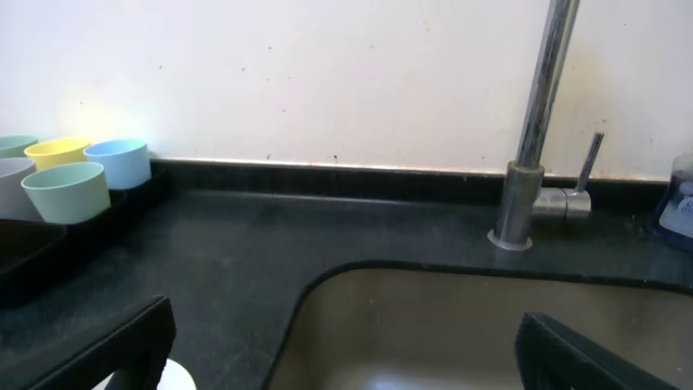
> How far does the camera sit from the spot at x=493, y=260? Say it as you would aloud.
Fifteen inches
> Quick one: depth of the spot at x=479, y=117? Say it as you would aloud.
Eighteen inches
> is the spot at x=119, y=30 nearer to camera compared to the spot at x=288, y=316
Nope
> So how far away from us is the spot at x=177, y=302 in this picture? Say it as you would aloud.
Thirteen inches
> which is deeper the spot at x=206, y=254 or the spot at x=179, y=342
The spot at x=206, y=254
